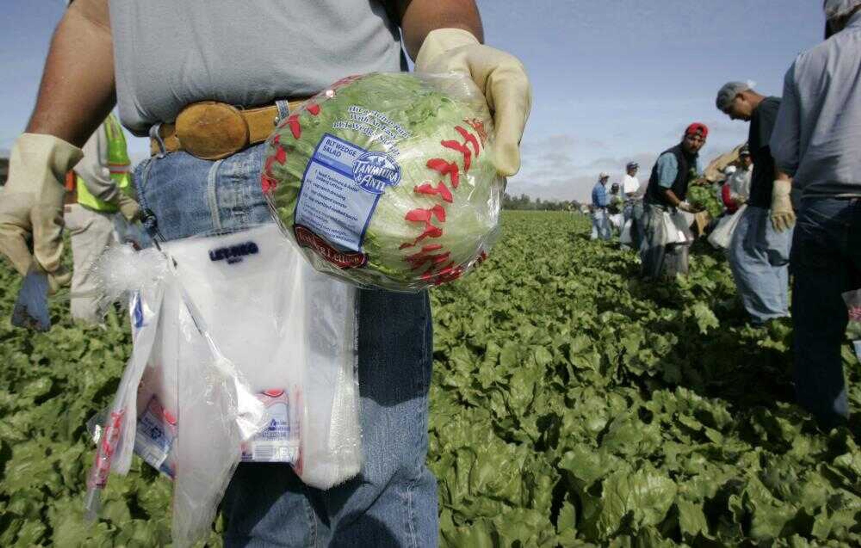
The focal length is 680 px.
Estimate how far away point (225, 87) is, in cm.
65.6
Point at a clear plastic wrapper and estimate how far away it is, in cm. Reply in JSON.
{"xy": [388, 180], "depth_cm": 54.5}
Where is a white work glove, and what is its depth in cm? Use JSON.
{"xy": [490, 83], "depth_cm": 59.0}
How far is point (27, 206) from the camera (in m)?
0.754
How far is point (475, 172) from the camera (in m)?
0.578
